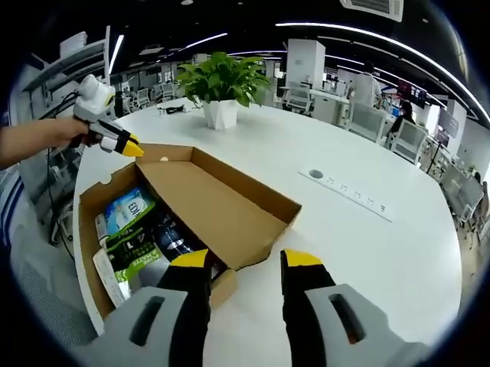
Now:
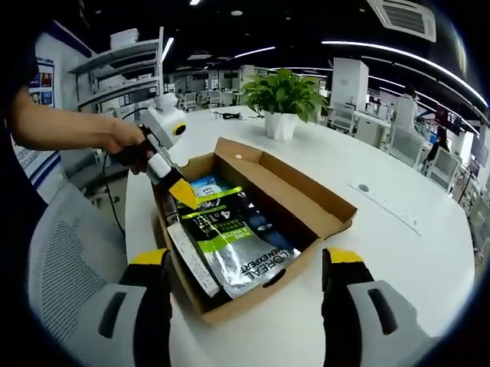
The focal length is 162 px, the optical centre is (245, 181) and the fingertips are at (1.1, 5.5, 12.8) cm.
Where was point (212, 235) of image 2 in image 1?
[127, 263]
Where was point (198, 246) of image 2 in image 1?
[116, 276]
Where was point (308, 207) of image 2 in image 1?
[240, 209]
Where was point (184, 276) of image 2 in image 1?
[105, 310]
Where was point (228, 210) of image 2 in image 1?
[143, 233]
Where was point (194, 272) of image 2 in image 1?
[115, 305]
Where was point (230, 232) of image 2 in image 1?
[141, 257]
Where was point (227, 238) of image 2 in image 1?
[137, 265]
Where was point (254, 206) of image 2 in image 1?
[168, 222]
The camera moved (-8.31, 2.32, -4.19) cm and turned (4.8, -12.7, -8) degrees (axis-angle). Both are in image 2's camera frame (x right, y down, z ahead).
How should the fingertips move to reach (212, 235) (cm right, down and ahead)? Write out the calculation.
Match in image 1: (127, 263)
Lens distortion: too large to triangulate
Estimated depth ≈ 20.8 cm
Right of the camera ≈ -4.5 cm
Down from the camera ≈ 7.2 cm
From the fingertips = (right, down, depth) - fingertips = (-4.5, 7.2, 20.8) - (1.1, 5.5, 12.8) = (-5.6, 1.7, 8.0) cm
Would closing now pinch that exact spot? no
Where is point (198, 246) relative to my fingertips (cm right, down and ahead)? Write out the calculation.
Match in image 1: (116, 276)
Lens distortion: too large to triangulate
Estimated depth ≈ 18.9 cm
Right of the camera ≈ -6.0 cm
Down from the camera ≈ 8.3 cm
From the fingertips = (right, down, depth) - fingertips = (-6.0, 8.3, 18.9) - (1.1, 5.5, 12.8) = (-7.1, 2.8, 6.1) cm
Would closing now pinch that exact spot? no
